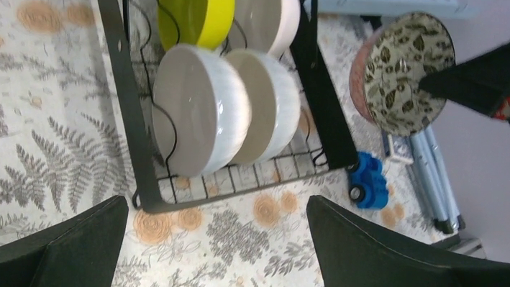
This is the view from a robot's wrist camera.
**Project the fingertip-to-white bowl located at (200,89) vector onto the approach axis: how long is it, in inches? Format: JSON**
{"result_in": 4.8}

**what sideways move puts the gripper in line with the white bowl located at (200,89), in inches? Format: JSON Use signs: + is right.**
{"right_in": -0.7}

